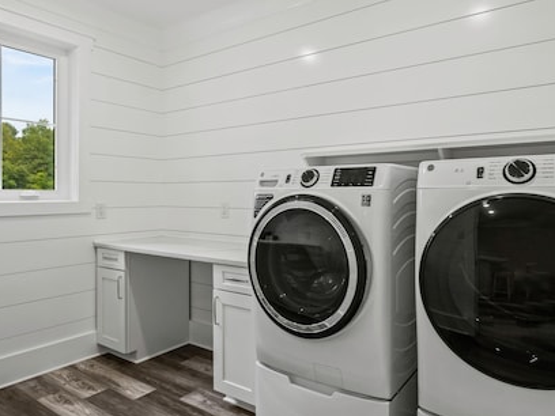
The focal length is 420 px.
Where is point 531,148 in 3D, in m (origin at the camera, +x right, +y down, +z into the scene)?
(1.08, -0.25, 1.80)

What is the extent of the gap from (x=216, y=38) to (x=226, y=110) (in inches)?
20.5

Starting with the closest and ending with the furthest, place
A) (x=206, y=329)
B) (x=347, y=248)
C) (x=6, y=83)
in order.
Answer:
(x=347, y=248), (x=6, y=83), (x=206, y=329)

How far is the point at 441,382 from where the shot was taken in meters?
1.41

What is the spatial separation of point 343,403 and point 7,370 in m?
1.93

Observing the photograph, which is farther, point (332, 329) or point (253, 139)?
point (253, 139)

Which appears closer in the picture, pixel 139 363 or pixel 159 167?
pixel 139 363

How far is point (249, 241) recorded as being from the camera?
71.6 inches

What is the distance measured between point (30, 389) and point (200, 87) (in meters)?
2.12

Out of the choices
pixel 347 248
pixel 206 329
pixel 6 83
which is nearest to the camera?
pixel 347 248

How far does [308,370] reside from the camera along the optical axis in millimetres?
1674

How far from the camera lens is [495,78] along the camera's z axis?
1886mm

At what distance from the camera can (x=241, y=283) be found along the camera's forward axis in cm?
208

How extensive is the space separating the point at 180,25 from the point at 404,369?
106 inches

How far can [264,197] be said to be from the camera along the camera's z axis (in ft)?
5.97

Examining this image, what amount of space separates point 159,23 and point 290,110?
4.32ft

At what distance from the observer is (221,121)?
9.44ft

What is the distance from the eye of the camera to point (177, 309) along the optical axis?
296cm

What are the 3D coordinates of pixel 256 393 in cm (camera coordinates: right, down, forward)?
(-9, 80, 186)

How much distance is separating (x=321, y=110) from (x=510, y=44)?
38.6 inches

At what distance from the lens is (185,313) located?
3.04 meters

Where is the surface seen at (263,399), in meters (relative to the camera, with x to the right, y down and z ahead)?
(-0.06, 0.80, 1.82)
